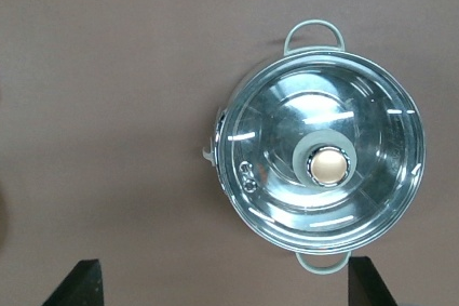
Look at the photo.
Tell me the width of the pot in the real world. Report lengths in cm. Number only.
25.4
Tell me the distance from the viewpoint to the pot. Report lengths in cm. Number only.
44.2
